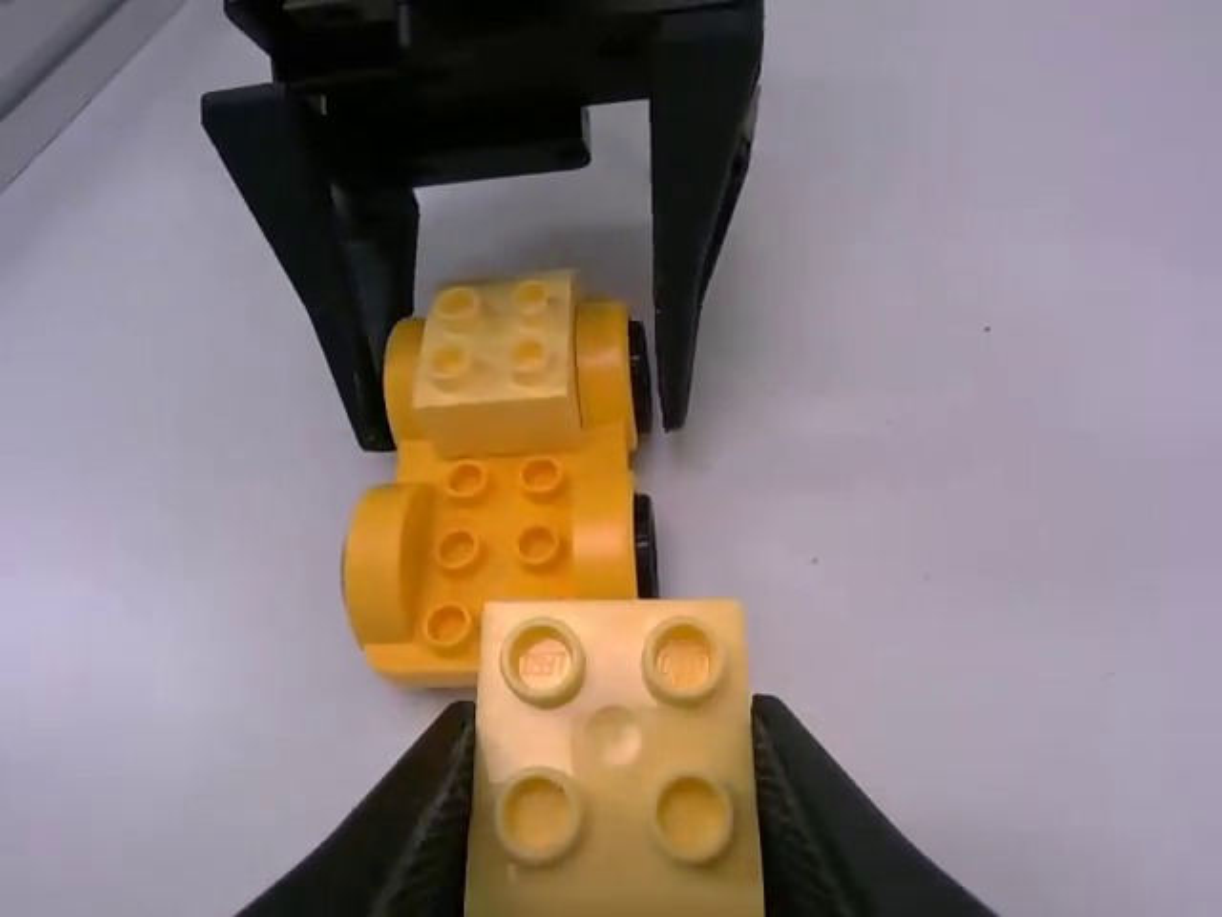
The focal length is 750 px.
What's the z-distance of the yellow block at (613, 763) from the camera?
The depth is 84 mm.
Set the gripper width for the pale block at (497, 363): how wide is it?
Close to 31 mm.
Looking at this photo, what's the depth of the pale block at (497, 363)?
Depth: 150 mm.
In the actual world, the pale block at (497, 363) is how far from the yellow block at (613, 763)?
I get 89 mm.
